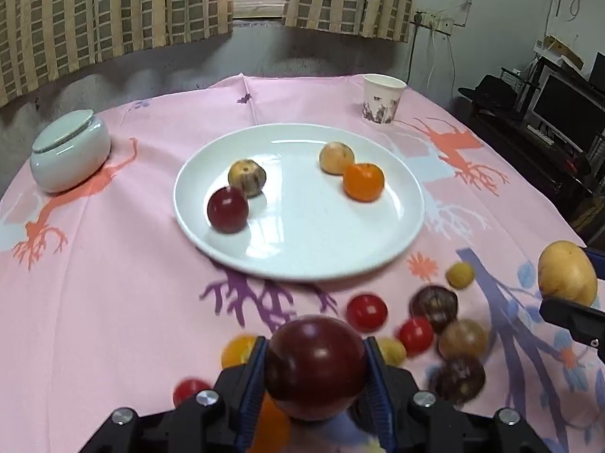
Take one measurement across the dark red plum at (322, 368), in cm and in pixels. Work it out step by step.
Actual span ≈ 3.6 cm
Edge pixels: (266, 368), (368, 368)
Span in pixels = 368 - 266 = 102 px
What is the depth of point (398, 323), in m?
0.225
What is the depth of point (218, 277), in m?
0.226
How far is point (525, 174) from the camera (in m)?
0.880
